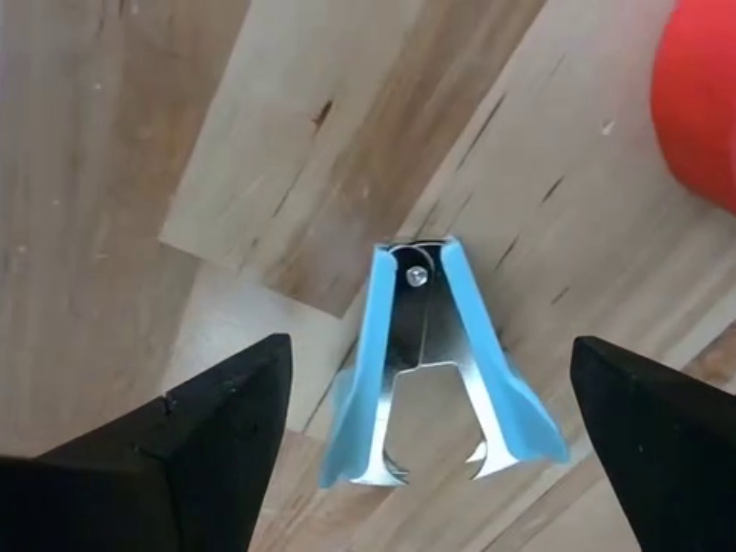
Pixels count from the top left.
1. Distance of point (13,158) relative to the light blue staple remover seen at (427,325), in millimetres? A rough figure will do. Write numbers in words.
Ninety-one millimetres.
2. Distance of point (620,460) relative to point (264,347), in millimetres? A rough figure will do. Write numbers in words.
Sixty-nine millimetres.
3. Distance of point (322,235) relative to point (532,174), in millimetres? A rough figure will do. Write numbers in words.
Forty-seven millimetres.
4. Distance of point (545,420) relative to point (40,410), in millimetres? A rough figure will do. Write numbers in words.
One hundred twenty-nine millimetres.
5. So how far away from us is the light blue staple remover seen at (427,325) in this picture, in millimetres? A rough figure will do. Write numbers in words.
One hundred eleven millimetres.
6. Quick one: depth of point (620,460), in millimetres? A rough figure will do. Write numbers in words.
Eighty-six millimetres.
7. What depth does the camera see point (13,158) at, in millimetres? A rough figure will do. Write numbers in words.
One hundred one millimetres.
